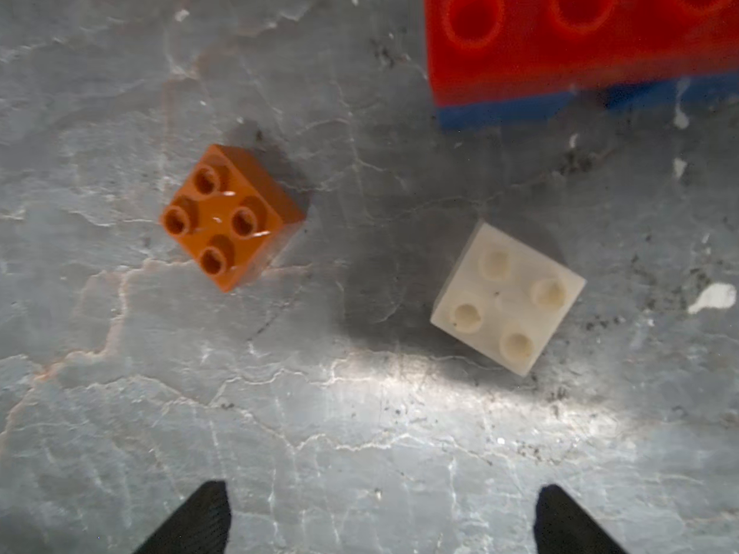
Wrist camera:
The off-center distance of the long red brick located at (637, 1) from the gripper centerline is 1.5 inches to the right.
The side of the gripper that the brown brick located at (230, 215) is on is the left.
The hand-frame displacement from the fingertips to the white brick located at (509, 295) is 1.3 inches to the right, 1.4 inches up and 1.2 inches forward.
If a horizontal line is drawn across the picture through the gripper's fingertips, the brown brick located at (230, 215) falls above it.
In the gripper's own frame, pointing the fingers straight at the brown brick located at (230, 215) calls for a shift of 1.9 inches to the left and 2.0 inches up.
